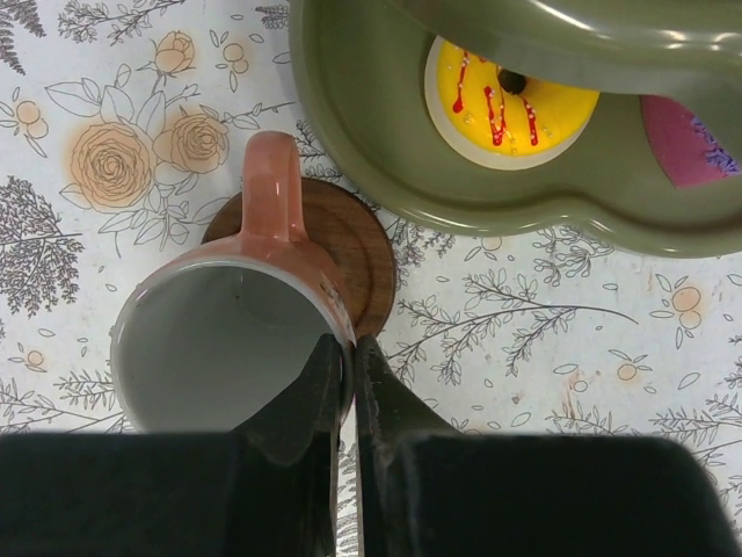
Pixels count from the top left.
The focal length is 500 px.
If the robot picked up the brown coaster @ (344, 229), it would carry it to the mug @ (228, 313) by moving it to the left in the frame.
In image terms, the vertical direction the brown coaster @ (344, 229) must move to reach the mug @ (228, 313) is down.
